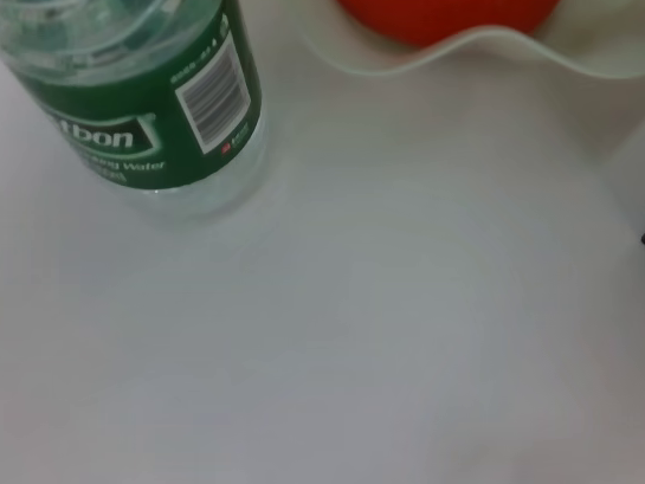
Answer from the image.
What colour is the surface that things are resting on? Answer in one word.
White
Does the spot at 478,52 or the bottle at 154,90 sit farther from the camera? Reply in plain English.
The spot at 478,52 is further away.
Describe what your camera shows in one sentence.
A clear plastic water bottle with a green label stands on a plain pale surface, near a whitish wavy-edged container with something red in it.
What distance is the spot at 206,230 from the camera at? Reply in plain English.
Roughly 0.229 m from the viewpoint.
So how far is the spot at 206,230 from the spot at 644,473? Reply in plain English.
~0.144 m
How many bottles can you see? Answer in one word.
One
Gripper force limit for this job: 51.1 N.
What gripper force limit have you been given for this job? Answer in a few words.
51.1 N
